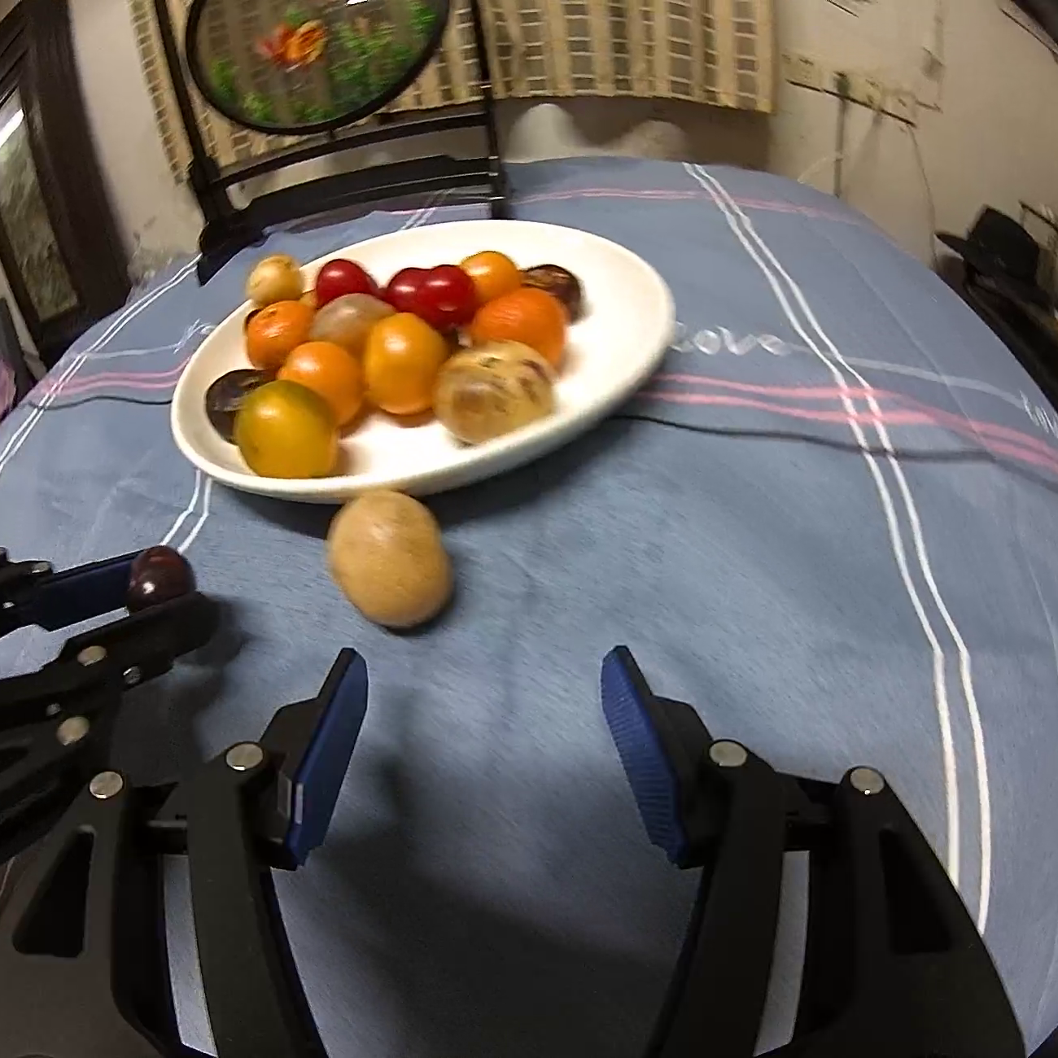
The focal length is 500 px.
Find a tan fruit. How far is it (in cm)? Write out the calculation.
Location: (387, 560)
Endpoints: (366, 493), (408, 626)
Size in pixels = √((408 - 366)² + (626 - 493)²) = 139 px
Real size ≈ 4.1 cm
Depth = focal length · real size / size in pixels = 500 · 4.1 / 139 = 14.7 cm
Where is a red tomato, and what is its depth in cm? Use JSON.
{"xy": [338, 277], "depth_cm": 21.6}
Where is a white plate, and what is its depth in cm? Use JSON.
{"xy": [618, 343], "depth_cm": 21.9}
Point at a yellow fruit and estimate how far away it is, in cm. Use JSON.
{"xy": [283, 435], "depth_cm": 16.1}
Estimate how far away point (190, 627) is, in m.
0.13
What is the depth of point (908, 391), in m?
0.18
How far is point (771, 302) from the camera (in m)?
0.24
